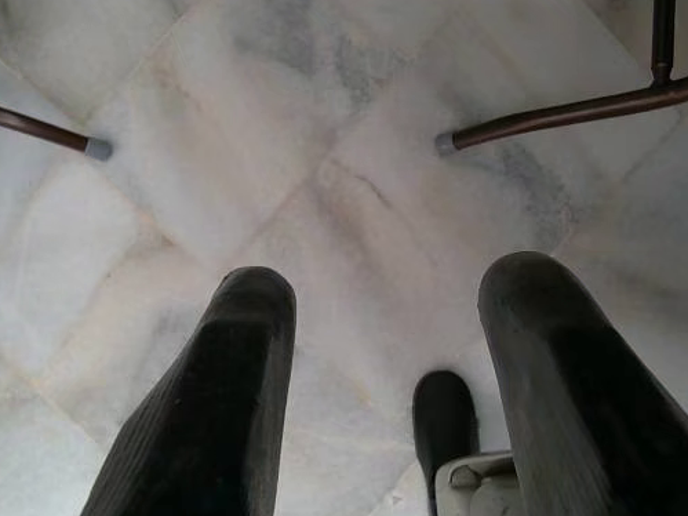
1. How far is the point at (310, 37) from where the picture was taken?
70.4 centimetres
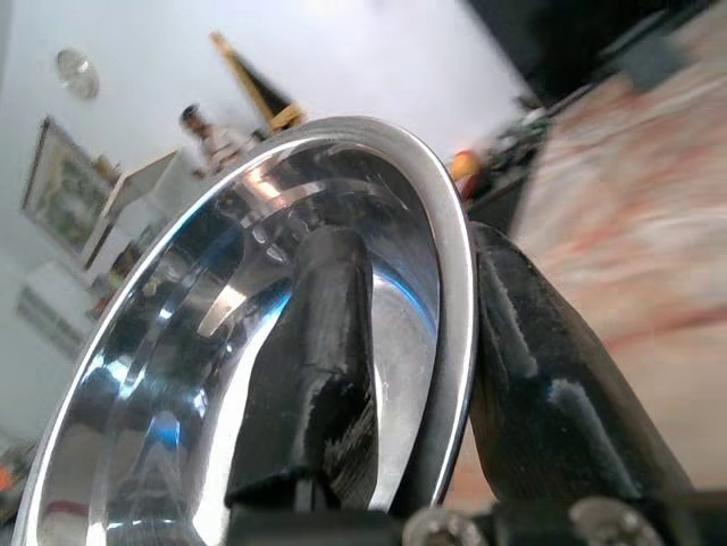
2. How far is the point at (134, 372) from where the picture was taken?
16.2 centimetres
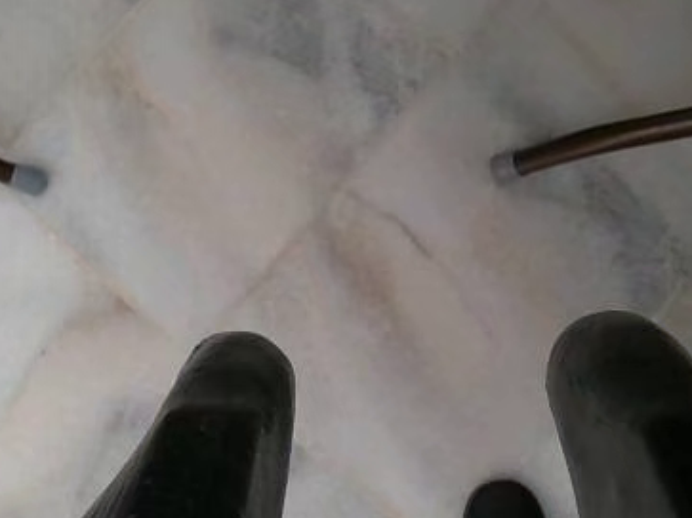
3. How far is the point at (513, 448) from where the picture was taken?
63.0 centimetres
